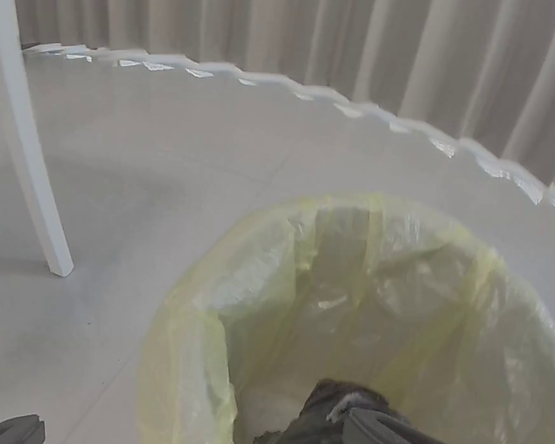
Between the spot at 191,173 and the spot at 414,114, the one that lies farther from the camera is the spot at 414,114.
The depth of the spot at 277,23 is 47 inches.
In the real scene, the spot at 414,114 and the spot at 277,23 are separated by 24 inches, point to point.
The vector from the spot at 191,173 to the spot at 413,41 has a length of 35 inches.
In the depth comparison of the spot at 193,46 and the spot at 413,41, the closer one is the spot at 413,41.
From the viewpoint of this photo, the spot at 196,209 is 23 inches away.
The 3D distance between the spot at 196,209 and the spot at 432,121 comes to 40 inches.
